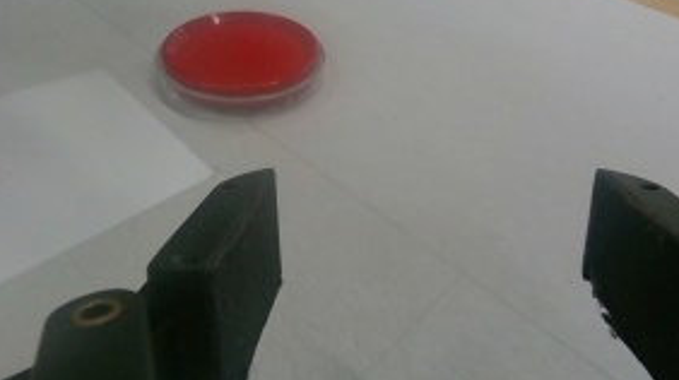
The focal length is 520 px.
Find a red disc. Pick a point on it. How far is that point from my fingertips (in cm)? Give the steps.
Where the fingertips would meet: at (428, 217), depth ≈ 11.2 cm
Red disc: at (239, 56), depth ≈ 25.1 cm
Ahead = object depth - fingertip depth = 25.1 - 11.2 = 13.9 cm
Right of the fingertips ≈ -7.9 cm
Down from the fingertips ≈ -6.7 cm
Straight-line distance = √(ahead² + right² + down²) = √(13.9² + (-7.9)² + (-6.7)²) = 17.3 cm
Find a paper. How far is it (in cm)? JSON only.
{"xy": [13, 174], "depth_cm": 19.9}
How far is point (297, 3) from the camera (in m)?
0.33
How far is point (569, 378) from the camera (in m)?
0.16
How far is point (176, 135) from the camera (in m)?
0.23
